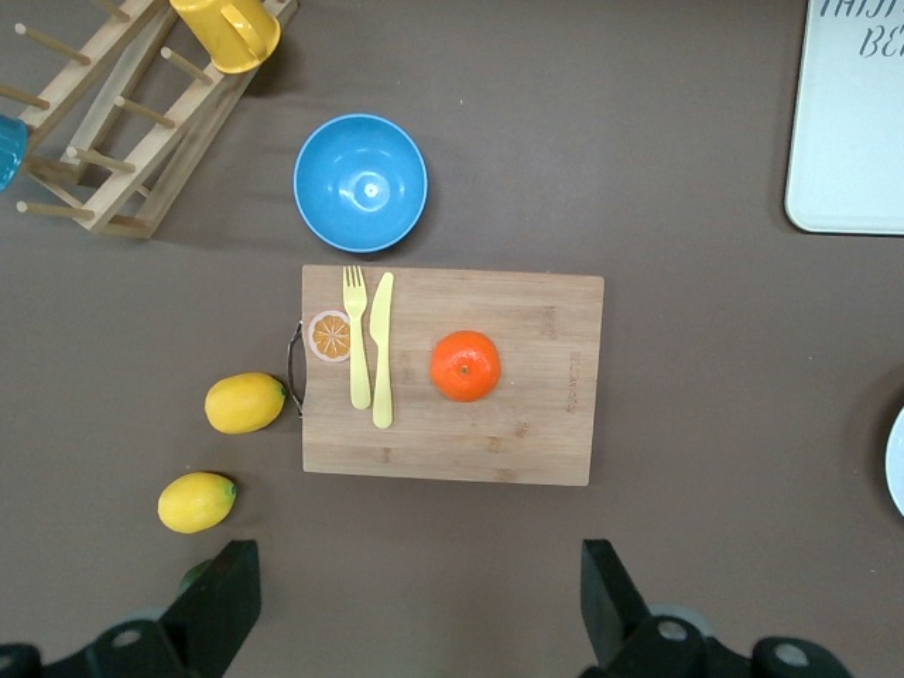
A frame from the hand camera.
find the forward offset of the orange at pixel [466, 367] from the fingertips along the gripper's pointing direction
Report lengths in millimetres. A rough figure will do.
388 millimetres.

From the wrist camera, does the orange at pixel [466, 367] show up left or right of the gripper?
Right.

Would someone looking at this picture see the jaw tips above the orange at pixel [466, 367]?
No.

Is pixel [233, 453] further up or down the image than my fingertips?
Up.

